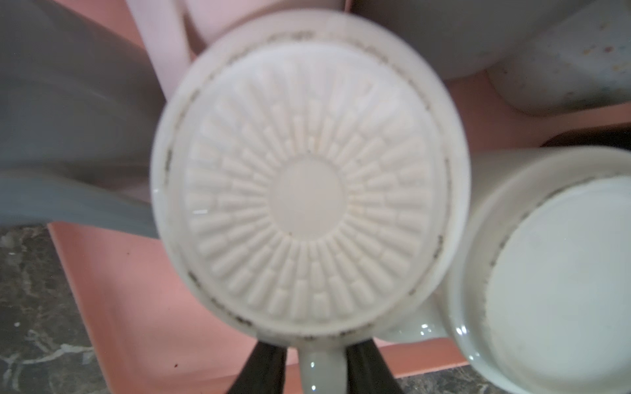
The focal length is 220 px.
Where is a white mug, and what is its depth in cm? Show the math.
Position in the image: (311, 190)
Edges: (204, 305), (417, 54)
Apparent size = sqrt((417 - 204)**2 + (305 - 54)**2) = 329 px
Real size ~ 8.0 cm
Distance = focal length * real size / apparent size = 220 * 8.0 / 329 = 5.3 cm
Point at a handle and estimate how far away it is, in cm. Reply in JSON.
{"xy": [321, 372], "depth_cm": 7.0}
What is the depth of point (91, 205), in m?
0.068
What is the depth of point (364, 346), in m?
0.070
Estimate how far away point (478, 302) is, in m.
0.066
